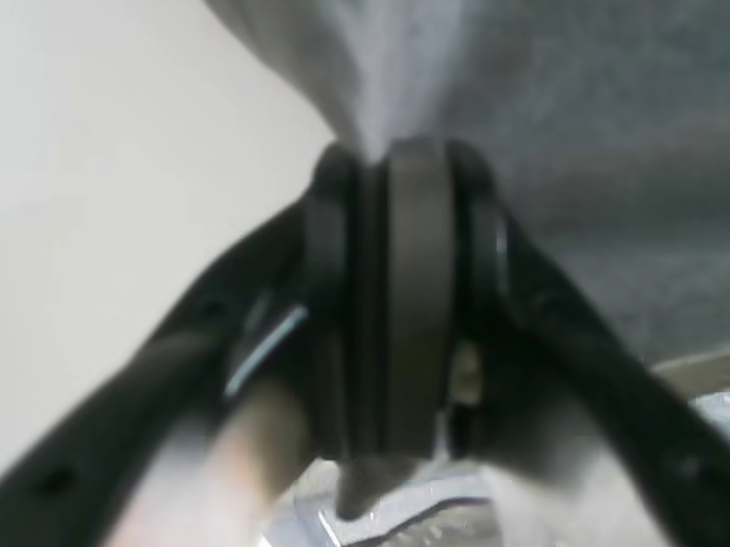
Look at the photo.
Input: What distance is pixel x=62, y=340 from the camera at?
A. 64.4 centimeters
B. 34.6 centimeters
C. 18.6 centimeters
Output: C.
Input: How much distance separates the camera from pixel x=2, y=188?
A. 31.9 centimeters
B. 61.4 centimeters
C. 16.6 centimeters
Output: C.
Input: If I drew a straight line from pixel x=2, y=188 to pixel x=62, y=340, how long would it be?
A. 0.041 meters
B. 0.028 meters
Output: A.
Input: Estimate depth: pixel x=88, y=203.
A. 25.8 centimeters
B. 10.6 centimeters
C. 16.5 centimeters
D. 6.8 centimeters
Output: C.
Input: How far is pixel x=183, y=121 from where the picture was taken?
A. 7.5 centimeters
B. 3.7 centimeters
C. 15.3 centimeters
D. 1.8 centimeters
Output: C.
